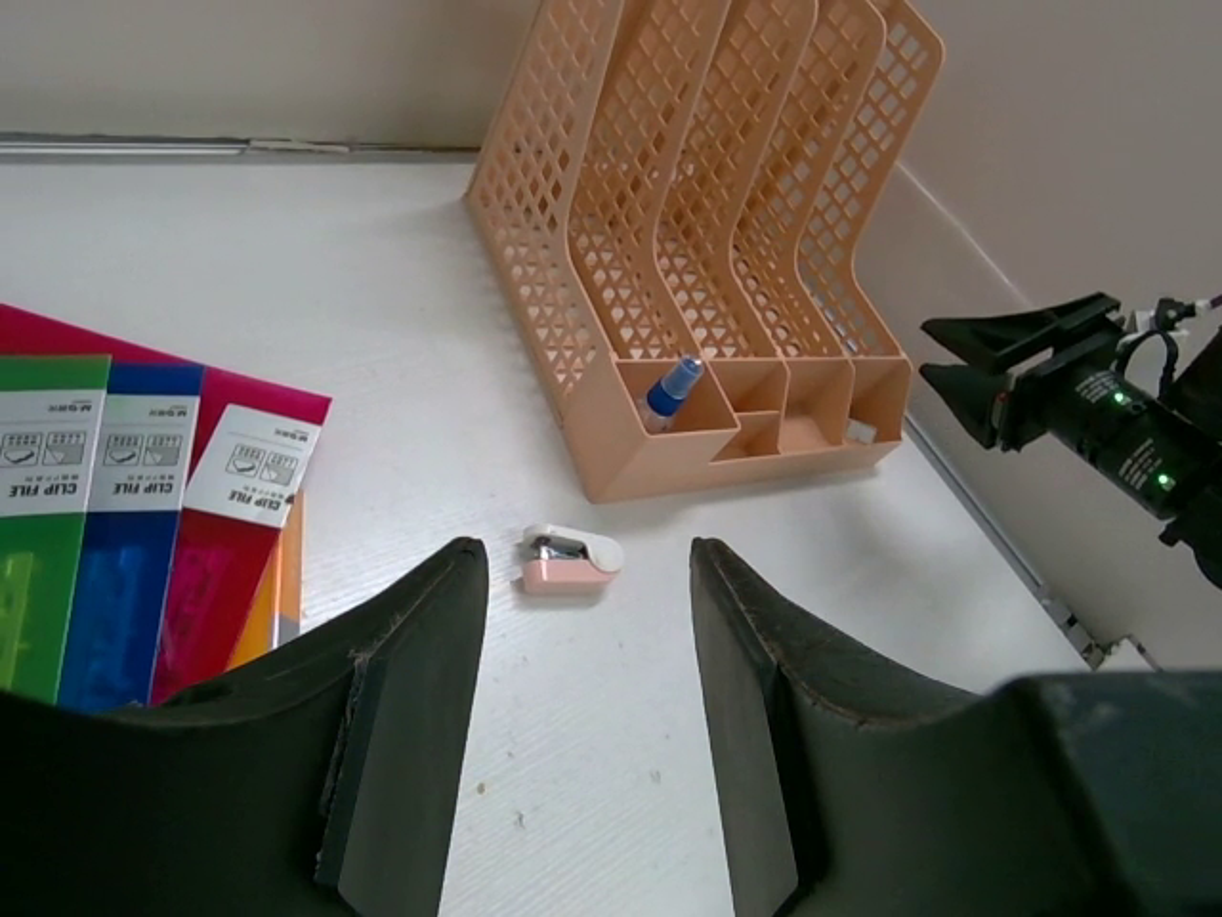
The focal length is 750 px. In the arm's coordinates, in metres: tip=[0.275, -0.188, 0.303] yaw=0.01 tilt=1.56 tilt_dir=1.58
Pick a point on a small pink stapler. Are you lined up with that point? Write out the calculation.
Small pink stapler: pixel (569, 558)
Where the gripper would land if lowered straight down: (348, 847)
Offset right in the image ≈ 0.097 m
Offset up in the image ≈ 0.173 m
Image right, in the arm's axes = (cos(yaw), sin(yaw)) = (cos(0.01), sin(0.01)) = (1.000, 0.010)
Image up, in the arm's axes = (-sin(yaw), cos(yaw)) = (-0.010, 1.000)
Move = offset right · image right + offset up · image up = 0.097 · (1.000, 0.010) + 0.173 · (-0.010, 1.000) = (0.095, 0.174) m
New position = tip + move = (0.275, -0.188) + (0.095, 0.174) = (0.370, -0.014) m
Distance to move = √(0.095² + 0.174²) = 0.198 m
Lined up (within 0.02 m)? 0.198 ≥ 0.02, so no
